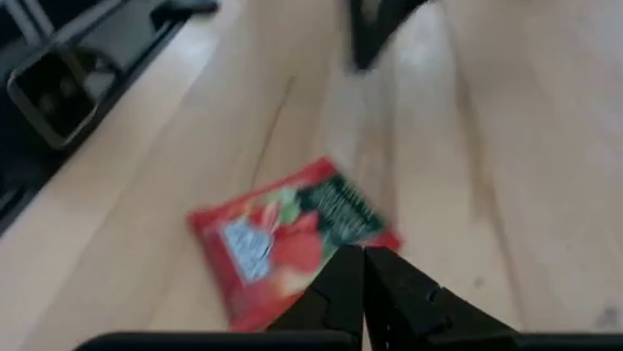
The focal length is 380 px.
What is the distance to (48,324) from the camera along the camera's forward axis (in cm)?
15.0

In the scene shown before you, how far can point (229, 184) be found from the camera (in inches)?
7.81

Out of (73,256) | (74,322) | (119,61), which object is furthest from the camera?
(119,61)

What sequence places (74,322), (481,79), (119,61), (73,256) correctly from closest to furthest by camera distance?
(74,322) → (73,256) → (481,79) → (119,61)

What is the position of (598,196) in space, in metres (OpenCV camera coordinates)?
(0.138, 0.010, 0.178)

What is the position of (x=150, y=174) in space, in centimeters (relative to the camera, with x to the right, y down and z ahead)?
(-8.6, 0.0, 20.8)

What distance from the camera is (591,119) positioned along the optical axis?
0.220m

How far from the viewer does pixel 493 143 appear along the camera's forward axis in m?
0.210

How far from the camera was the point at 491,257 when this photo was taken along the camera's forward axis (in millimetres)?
158

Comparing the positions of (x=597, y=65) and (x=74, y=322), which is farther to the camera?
(x=597, y=65)

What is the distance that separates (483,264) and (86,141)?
0.227 m

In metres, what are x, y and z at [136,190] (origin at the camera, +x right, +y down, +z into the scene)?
(-0.090, 0.008, 0.200)

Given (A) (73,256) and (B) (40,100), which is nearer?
(A) (73,256)

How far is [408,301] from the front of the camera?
0.227ft

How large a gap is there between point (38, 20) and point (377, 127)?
102.32 inches

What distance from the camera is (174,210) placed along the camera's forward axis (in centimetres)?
18.8

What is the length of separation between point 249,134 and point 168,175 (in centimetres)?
5.1

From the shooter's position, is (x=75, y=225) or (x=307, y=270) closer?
(x=307, y=270)

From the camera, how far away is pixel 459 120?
8.90 inches

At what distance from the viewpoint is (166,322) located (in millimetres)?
147

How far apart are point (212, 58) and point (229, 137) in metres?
0.101

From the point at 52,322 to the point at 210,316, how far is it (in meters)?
0.063

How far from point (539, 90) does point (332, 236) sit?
7.01 inches
